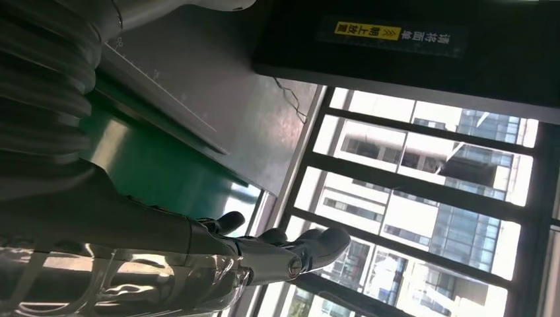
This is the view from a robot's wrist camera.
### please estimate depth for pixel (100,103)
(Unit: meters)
Roughly 0.324 meters from the viewpoint.

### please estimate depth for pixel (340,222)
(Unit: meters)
Roughly 2.113 meters from the viewpoint.

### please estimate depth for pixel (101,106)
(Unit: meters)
Roughly 0.326 meters from the viewpoint.

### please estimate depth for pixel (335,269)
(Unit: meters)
Roughly 2.035 meters from the viewpoint.

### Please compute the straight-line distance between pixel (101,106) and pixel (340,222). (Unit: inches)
Roughly 77.7 inches in a straight line.

